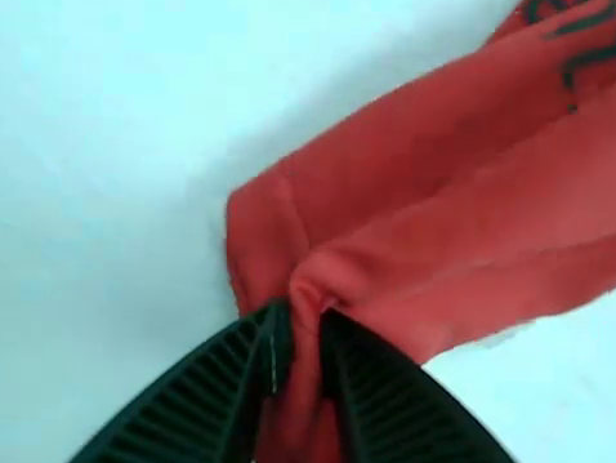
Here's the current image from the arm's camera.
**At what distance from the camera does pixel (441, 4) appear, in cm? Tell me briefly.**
The camera sees pixel (441, 4) at a depth of 14.0 cm.

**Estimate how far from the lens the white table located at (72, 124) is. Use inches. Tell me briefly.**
The white table located at (72, 124) is at a depth of 5.9 in.

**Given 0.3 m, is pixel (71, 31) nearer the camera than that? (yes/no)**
yes

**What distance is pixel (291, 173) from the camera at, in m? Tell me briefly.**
Relative to the camera, pixel (291, 173) sits at a depth of 0.144 m.

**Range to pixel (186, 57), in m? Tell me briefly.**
Looking through the camera, pixel (186, 57) is about 0.143 m away.

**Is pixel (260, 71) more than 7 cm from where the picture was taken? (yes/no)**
yes

